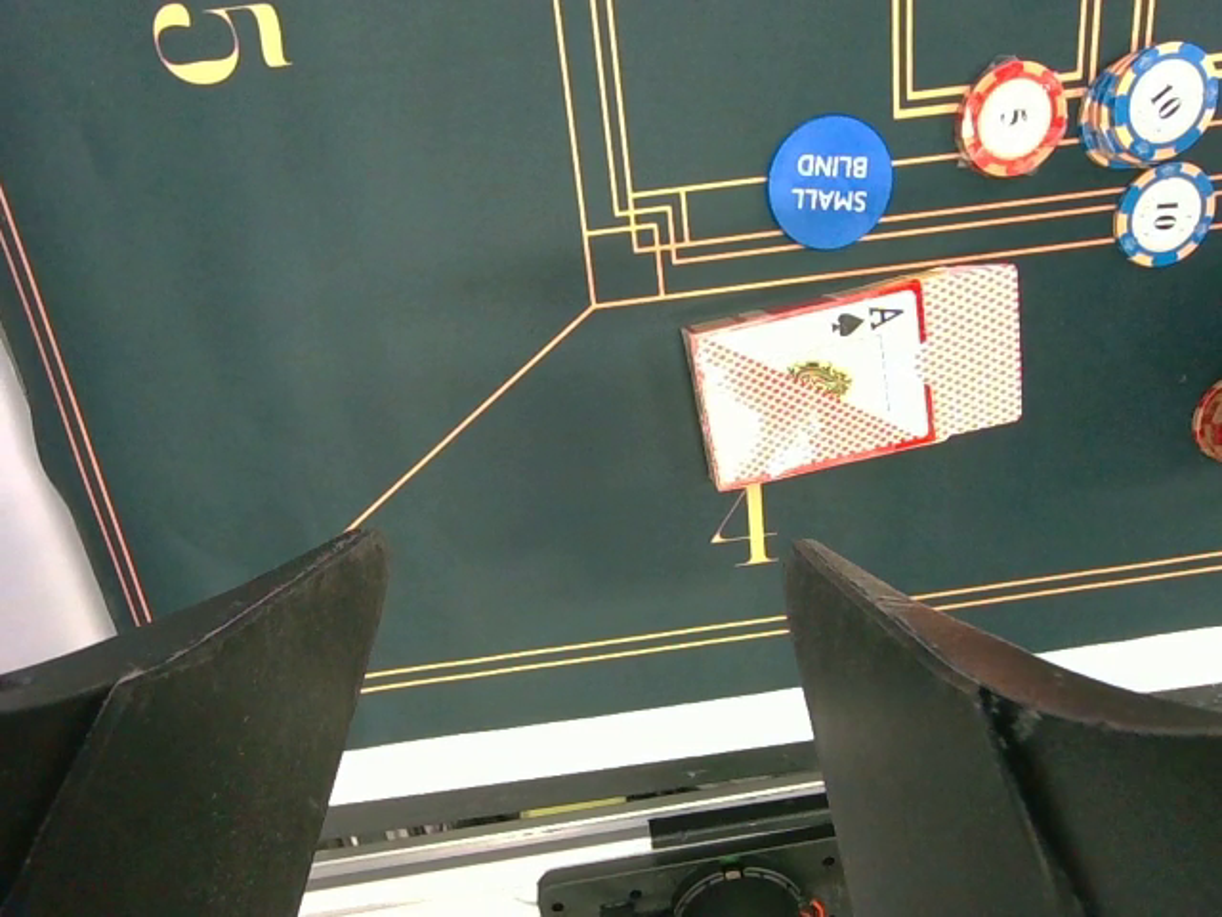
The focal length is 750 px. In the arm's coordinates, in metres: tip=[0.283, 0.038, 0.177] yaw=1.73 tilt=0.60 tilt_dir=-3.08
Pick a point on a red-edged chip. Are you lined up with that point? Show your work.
Red-edged chip: at (1016, 109)
Going straight down, the gripper lands at: (574, 395)
Offset right in the picture ≈ 0.167 m
Offset up in the picture ≈ 0.110 m
Picture right, in the arm's axes = (cos(yaw), sin(yaw)) = (cos(1.73), sin(1.73)) = (-0.159, 0.987)
Picture up, in the arm's axes = (-sin(yaw), cos(yaw)) = (-0.987, -0.159)
Move = offset right × picture right + offset up × picture up = 0.167 × (-0.159, 0.987) + 0.110 × (-0.987, -0.159) = (-0.135, 0.147) m
Goal = tip + move = (0.283, 0.038) + (-0.135, 0.147) = (0.148, 0.185) m
Distance to move = √((-0.135)² + 0.147²) = 0.200 m
Lined up (within 0.02 m)? 0.200 ≥ 0.02, so no
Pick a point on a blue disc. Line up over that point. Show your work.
Blue disc: at (833, 172)
Going straight down, the gripper lands at: (574, 395)
Offset right in the picture ≈ 0.099 m
Offset up in the picture ≈ 0.086 m
Picture right, in the arm's axes = (cos(yaw), sin(yaw)) = (cos(1.73), sin(1.73)) = (-0.159, 0.987)
Picture up, in the arm's axes = (-sin(yaw), cos(yaw)) = (-0.987, -0.159)
Move = offset right × picture right + offset up × picture up = 0.099 × (-0.159, 0.987) + 0.086 × (-0.987, -0.159) = (-0.101, 0.084) m
Goal = tip + move = (0.283, 0.038) + (-0.101, 0.084) = (0.182, 0.122) m
Distance to move = √((-0.101)² + 0.084²) = 0.131 m
Lined up before moving (within 0.02 m)? 0.131 ≥ 0.02, so no
